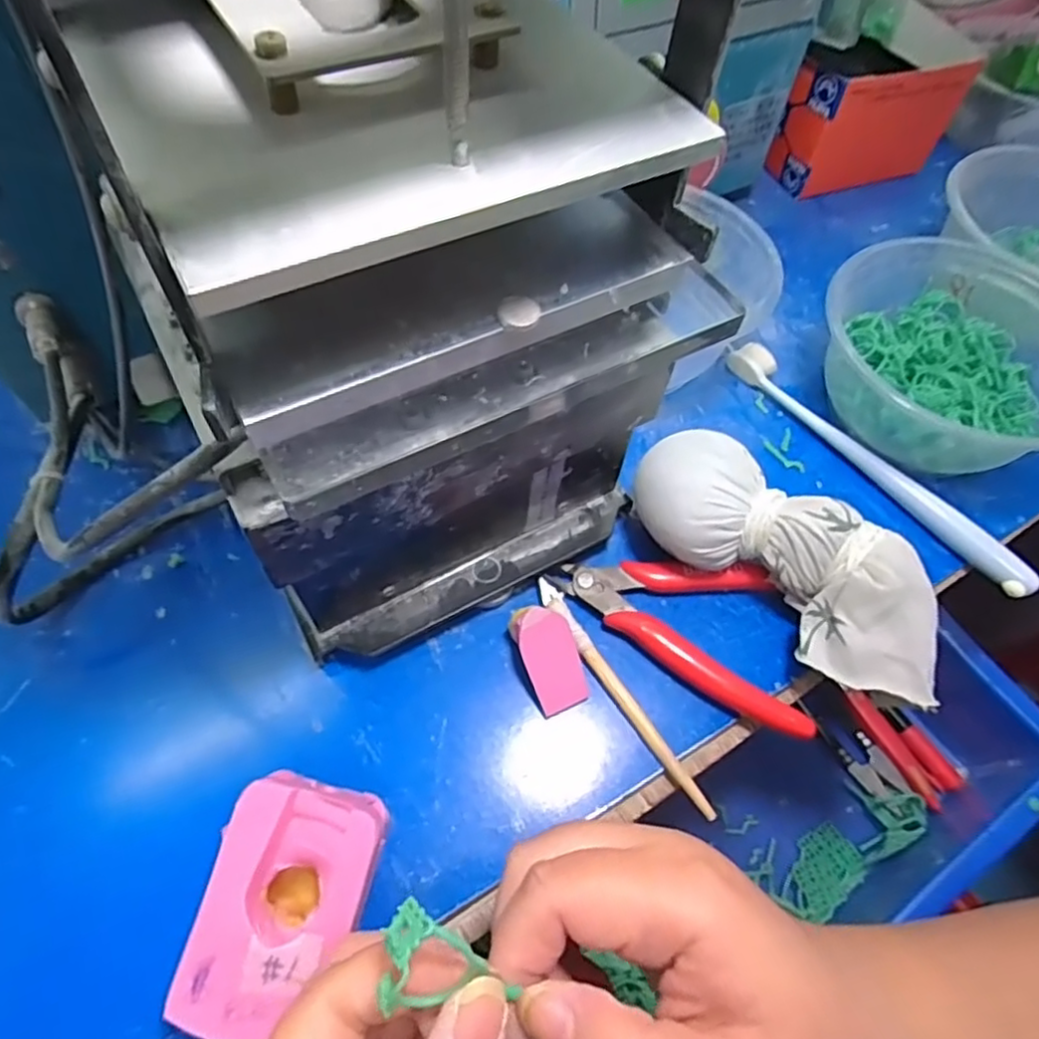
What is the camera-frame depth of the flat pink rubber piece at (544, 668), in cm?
27.0
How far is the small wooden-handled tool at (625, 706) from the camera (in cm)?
27.0
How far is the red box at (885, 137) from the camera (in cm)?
45.0
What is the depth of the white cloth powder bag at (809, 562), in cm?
28.0
